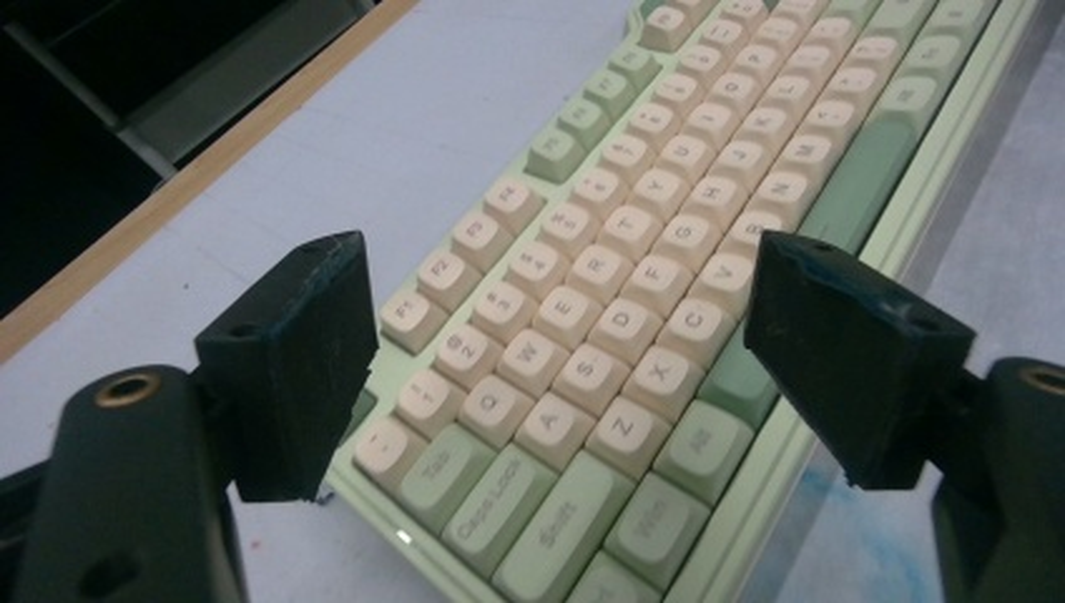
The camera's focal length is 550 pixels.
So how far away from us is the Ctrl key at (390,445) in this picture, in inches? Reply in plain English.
The camera is separated from the Ctrl key at (390,445) by 6.2 inches.

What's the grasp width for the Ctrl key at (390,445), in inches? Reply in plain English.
Side to side, the width of the Ctrl key at (390,445) is about 0.7 inches.

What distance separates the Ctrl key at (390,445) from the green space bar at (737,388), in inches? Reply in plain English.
The distance separating the Ctrl key at (390,445) and the green space bar at (737,388) is roughly 3.9 inches.

